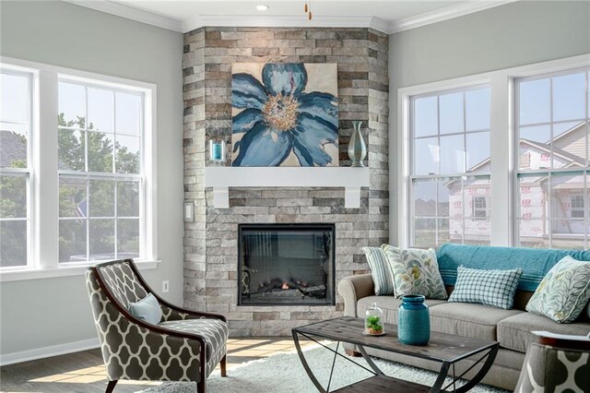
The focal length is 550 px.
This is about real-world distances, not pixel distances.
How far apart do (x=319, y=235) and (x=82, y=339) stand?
2.32 m

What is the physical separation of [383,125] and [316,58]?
37.4 inches

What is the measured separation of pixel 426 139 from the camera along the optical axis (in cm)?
537

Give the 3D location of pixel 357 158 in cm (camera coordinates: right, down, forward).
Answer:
(59, -36, 515)

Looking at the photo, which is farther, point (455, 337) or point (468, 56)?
point (468, 56)

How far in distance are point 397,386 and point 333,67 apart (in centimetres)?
311

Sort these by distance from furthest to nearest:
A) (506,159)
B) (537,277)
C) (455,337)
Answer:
(506,159) > (537,277) > (455,337)

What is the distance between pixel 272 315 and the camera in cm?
520

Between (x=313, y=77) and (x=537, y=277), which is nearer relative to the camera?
(x=537, y=277)

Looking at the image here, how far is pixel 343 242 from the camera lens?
5219 mm

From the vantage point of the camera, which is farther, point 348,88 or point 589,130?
point 348,88

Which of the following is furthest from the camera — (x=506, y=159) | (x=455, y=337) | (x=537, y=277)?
(x=506, y=159)

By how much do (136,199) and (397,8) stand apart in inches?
120

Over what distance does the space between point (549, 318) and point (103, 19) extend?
4333 millimetres

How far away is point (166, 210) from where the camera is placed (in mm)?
5367

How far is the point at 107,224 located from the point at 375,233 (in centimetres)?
253

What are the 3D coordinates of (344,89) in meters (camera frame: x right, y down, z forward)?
(0.48, -1.03, 5.29)

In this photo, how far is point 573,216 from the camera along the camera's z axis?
173 inches

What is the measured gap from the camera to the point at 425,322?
9.73 feet

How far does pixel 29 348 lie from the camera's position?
14.3 feet

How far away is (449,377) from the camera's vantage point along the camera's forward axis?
147 inches

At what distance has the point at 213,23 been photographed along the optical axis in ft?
17.2

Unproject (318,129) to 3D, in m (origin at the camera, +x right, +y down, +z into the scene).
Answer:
(0.23, -0.64, 5.23)
